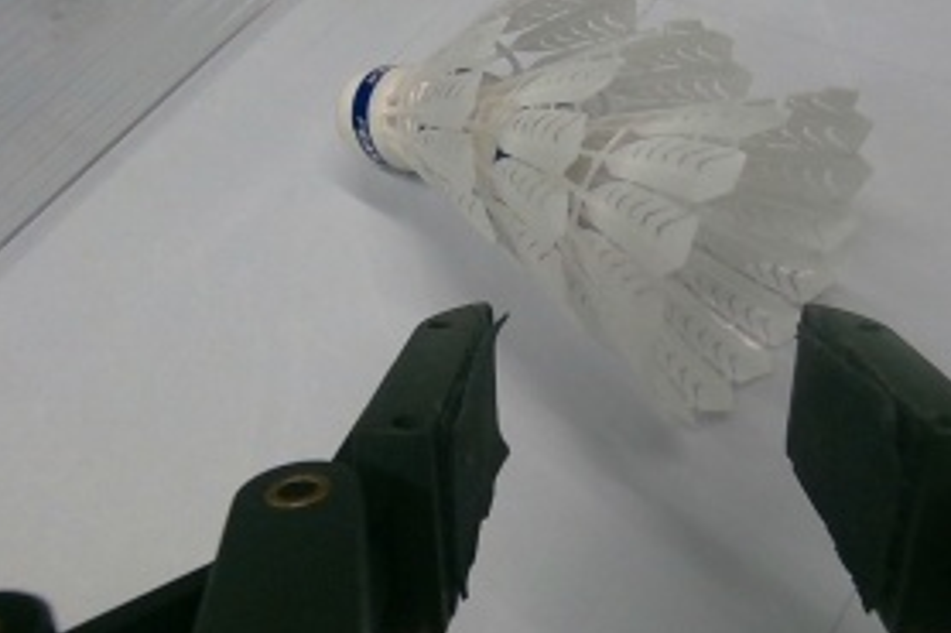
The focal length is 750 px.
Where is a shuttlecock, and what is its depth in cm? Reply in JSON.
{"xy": [617, 159], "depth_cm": 12.7}
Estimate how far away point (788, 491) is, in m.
0.145
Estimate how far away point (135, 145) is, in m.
0.228
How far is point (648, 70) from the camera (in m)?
0.138
